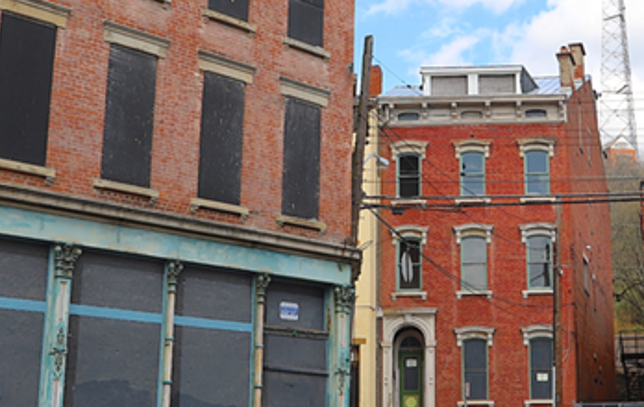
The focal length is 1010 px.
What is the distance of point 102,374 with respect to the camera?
1772 centimetres

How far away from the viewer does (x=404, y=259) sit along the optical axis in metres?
40.4

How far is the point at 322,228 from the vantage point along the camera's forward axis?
848 inches

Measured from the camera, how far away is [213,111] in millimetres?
20193

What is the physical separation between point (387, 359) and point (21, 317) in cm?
2434

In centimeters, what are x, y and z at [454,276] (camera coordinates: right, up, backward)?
(527, -291, -3978)

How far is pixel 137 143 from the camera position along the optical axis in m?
19.0

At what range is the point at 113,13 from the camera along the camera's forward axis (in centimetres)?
1909

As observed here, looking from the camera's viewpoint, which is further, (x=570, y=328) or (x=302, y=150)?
(x=570, y=328)

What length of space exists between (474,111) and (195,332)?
78.6ft

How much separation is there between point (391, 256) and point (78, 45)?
23.6 m

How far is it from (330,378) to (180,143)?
18.8ft

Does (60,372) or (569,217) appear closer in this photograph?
(60,372)

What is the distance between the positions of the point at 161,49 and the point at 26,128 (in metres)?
3.17

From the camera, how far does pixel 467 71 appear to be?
4334 cm

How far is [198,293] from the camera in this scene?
19211mm

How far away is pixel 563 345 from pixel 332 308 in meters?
19.6

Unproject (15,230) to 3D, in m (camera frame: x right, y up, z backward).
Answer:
(-4.78, -0.44, -16.95)

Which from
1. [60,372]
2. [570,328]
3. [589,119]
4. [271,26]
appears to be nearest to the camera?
[60,372]

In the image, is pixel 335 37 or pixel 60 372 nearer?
pixel 60 372

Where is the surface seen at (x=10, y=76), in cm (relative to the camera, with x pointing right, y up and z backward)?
(-506, 208, -1768)

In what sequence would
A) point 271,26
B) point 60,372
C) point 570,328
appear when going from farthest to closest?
point 570,328
point 271,26
point 60,372

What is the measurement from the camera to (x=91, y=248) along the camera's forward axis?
58.6 feet
